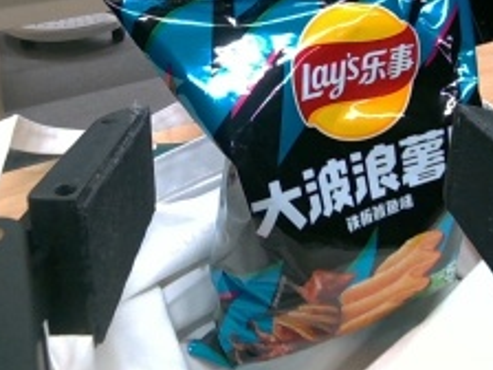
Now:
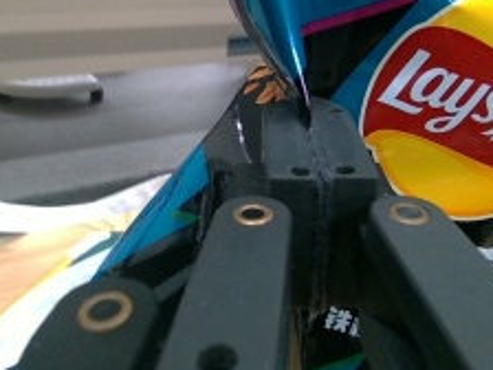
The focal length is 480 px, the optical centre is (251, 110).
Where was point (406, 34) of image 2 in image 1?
moved
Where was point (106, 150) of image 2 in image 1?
[134, 87]
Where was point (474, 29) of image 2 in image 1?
moved
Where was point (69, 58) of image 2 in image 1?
out of view
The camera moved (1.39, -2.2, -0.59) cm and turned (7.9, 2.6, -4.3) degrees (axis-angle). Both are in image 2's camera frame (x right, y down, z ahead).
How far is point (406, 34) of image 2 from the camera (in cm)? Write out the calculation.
Match in image 1: it moved, so can't triangulate
Depth ≈ 10.9 cm
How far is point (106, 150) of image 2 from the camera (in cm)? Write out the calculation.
Match in image 1: (134, 87)
Lens distortion: small
Without the rotation = (134, 87) rotated by (-7.9, -2.6, 4.3) degrees = (110, 144)
Parallax in y = 144 - 150 = -6 px, too small to triangulate
Depth ≈ 153.3 cm
